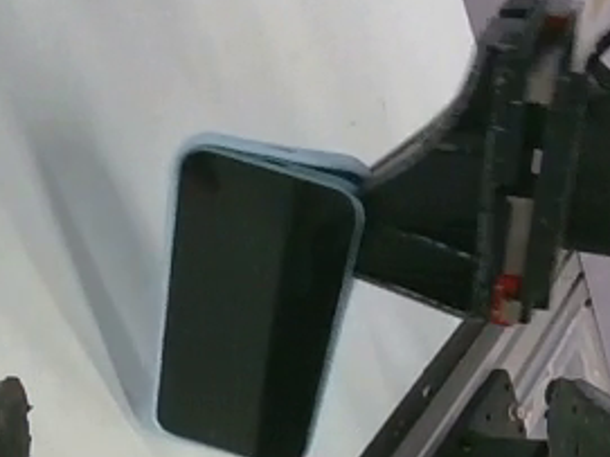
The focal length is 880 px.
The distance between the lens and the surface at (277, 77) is 51 cm.
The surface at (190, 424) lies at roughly 35 cm from the camera.
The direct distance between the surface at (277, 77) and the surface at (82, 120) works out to 15 cm.
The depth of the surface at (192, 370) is 35 cm.
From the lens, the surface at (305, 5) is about 54 cm away.
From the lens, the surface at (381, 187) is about 31 cm away.
